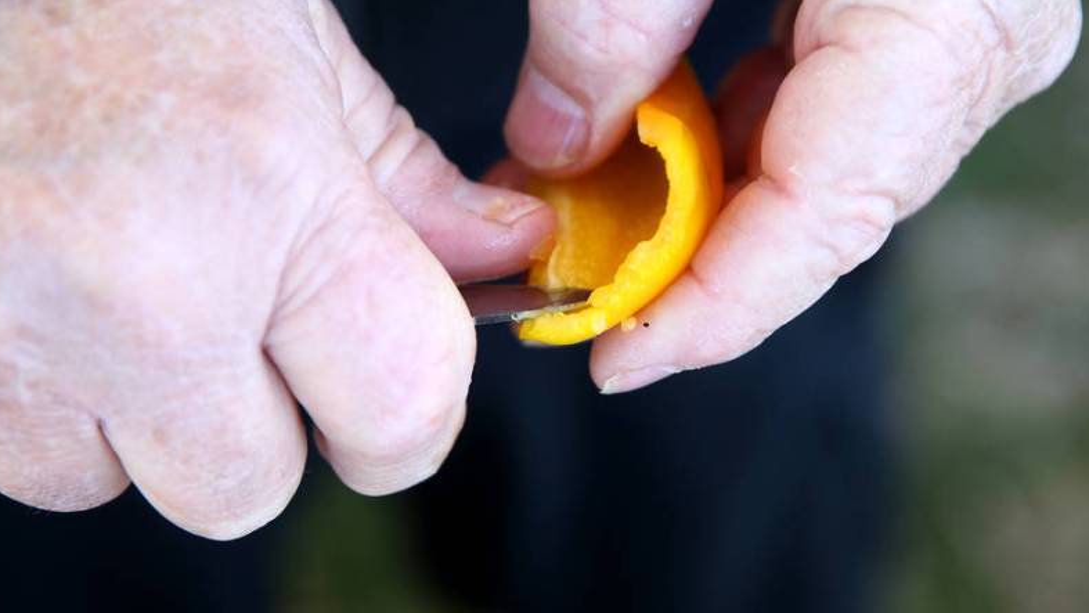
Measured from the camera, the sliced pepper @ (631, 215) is 26.9 centimeters away.
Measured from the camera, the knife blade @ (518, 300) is 24.5 centimeters away.
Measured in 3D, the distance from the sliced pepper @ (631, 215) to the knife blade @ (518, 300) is 3.2 centimeters.
